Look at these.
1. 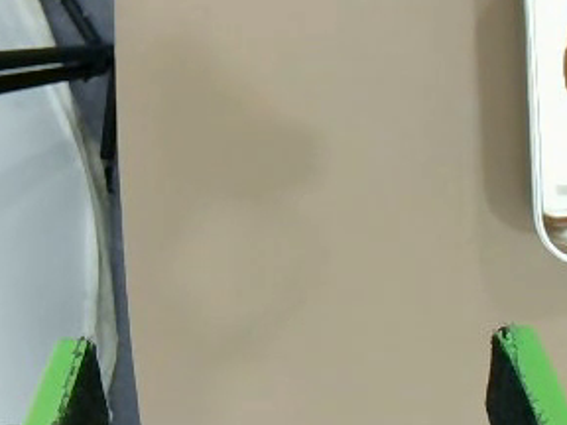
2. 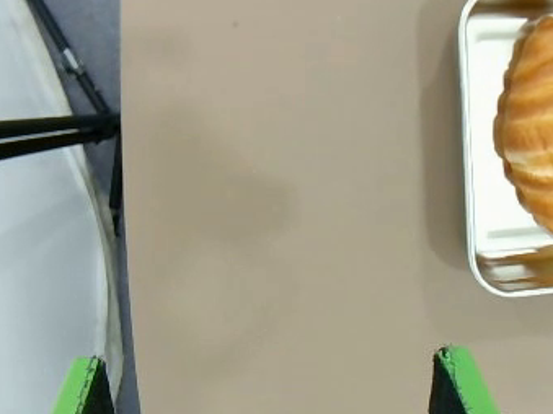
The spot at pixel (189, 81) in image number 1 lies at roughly 379 mm from the camera.
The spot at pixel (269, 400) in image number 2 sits 413 mm from the camera.
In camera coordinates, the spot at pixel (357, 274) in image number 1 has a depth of 400 mm.
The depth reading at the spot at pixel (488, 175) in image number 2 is 373 mm.
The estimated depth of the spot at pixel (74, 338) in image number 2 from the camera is 1018 mm.
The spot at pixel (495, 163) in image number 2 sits 371 mm from the camera.
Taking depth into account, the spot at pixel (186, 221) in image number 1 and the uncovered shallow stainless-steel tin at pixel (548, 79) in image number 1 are 215 mm apart.
